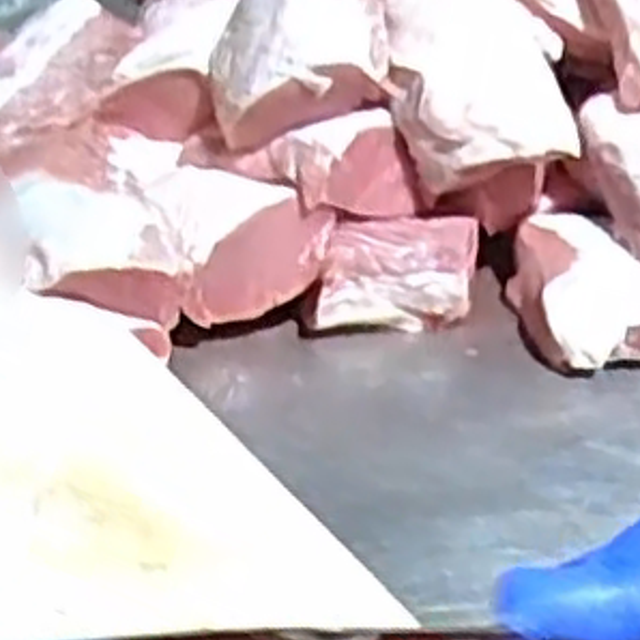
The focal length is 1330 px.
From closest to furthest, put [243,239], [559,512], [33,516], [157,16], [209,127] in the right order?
[33,516]
[559,512]
[243,239]
[209,127]
[157,16]

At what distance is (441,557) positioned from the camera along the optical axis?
74.6cm

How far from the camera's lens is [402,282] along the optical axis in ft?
3.031

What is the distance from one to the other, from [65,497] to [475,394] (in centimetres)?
41.6

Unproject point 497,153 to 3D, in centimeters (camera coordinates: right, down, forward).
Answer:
(12.1, -11.3, 90.5)

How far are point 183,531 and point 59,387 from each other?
0.119m

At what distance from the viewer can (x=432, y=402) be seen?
0.908 m

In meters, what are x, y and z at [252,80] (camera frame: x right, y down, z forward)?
(-0.047, -0.166, 0.925)

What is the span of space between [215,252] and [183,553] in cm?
38.7

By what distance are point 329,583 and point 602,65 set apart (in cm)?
64.7

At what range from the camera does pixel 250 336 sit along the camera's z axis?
0.935 m

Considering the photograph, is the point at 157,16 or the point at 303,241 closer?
the point at 303,241

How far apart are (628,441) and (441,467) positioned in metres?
0.126

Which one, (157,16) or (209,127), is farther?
(157,16)

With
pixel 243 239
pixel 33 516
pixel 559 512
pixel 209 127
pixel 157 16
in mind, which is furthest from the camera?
pixel 157 16

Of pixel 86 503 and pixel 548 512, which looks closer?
pixel 86 503

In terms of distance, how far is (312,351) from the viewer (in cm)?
93.9

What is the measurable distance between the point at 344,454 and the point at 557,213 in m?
0.299

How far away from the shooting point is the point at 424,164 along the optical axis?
3.054 feet

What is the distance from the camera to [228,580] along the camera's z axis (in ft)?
1.678

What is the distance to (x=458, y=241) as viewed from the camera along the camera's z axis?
0.947 m

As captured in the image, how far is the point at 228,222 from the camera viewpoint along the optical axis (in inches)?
35.33

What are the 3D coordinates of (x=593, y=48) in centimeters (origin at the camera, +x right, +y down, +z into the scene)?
(21.3, -21.1, 103.5)
